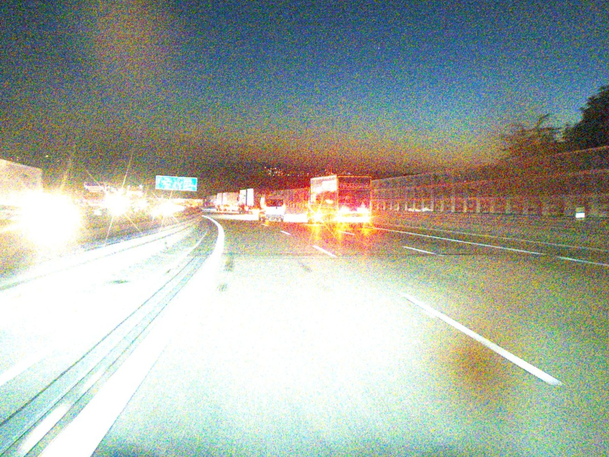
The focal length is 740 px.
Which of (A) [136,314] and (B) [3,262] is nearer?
(B) [3,262]

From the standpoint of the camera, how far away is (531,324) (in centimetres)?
1044

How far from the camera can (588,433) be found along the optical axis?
5.37m

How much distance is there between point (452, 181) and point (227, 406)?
51.2 metres

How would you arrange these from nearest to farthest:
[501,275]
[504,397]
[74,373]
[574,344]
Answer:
[504,397]
[74,373]
[574,344]
[501,275]

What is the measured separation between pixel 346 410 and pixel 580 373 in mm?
2717

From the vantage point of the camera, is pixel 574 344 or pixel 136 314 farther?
pixel 136 314

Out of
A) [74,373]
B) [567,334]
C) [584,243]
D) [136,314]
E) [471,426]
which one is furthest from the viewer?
[584,243]

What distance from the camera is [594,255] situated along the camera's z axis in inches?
1042

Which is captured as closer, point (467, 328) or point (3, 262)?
point (3, 262)

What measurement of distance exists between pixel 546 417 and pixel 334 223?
5061 centimetres

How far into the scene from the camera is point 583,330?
9965 mm

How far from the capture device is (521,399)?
6.31m

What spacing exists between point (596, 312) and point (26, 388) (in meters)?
8.68

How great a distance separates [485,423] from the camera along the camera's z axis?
5547 millimetres

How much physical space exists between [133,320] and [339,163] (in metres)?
43.5

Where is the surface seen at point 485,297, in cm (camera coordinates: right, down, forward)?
(329, 119, 1365)

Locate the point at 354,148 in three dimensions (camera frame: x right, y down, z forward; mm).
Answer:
(3605, -5483, 53431)

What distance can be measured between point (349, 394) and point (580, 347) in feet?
11.7

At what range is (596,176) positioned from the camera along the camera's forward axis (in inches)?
1297

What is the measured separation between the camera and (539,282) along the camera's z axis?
16.7 metres

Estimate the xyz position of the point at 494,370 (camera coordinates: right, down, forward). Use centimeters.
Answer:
(187, 133, 741)

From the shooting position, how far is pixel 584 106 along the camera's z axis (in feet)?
203
